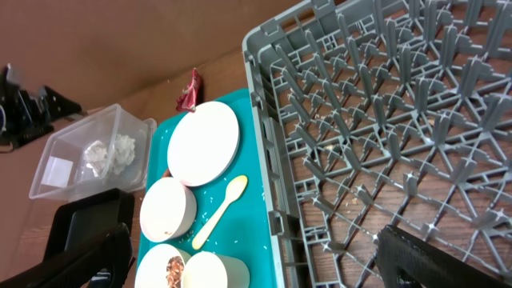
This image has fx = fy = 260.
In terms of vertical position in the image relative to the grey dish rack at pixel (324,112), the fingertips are further down.
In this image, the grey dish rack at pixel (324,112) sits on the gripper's right.
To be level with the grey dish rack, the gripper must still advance 0.35 m.
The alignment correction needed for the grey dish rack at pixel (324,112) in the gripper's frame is 0.12 m right and 0.07 m down.
